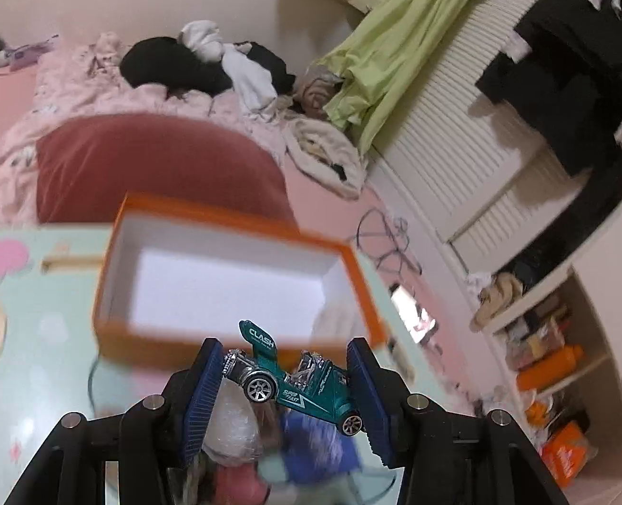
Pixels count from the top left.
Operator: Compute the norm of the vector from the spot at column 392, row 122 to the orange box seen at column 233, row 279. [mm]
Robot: 974
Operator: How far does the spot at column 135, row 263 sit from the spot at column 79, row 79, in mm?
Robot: 806
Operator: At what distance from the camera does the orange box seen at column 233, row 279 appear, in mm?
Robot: 310
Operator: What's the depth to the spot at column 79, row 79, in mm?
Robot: 560
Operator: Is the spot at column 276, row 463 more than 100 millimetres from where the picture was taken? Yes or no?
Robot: yes
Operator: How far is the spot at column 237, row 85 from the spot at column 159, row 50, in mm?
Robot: 306
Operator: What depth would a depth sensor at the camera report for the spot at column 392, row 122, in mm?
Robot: 1022
